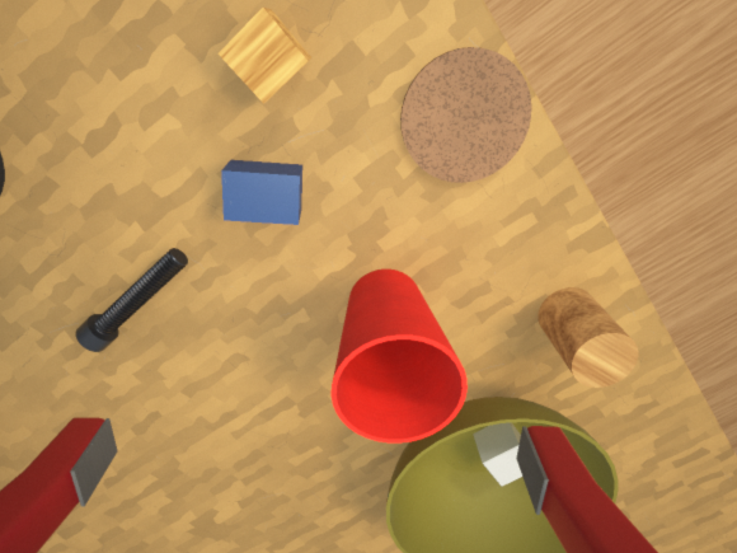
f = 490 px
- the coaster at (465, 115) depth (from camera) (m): 0.32
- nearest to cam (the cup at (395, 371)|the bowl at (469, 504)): cup
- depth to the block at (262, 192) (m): 0.31
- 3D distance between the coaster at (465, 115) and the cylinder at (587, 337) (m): 0.17
